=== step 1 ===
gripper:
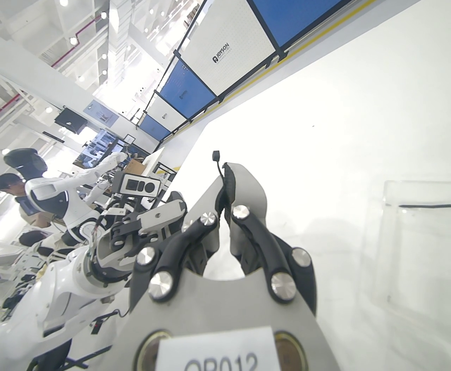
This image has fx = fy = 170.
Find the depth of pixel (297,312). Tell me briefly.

Pixel (297,312) sits about 0.05 meters away.

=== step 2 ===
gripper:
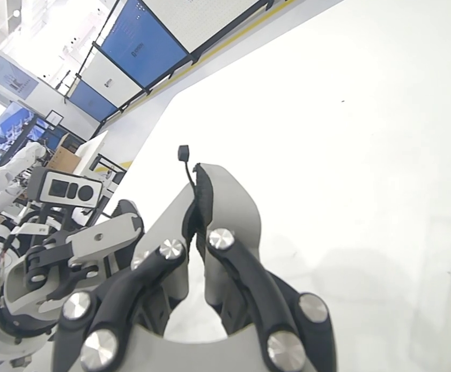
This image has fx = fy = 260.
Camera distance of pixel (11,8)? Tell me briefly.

3.93 meters, roughly.

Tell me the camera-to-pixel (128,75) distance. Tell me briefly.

Approximately 3.68 meters.

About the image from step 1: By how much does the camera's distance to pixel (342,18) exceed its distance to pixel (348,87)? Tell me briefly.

Pixel (342,18) is 1.26 meters farther back.

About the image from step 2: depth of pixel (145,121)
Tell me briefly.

The depth is 3.17 meters.

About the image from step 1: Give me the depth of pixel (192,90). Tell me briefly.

That's 3.12 meters.

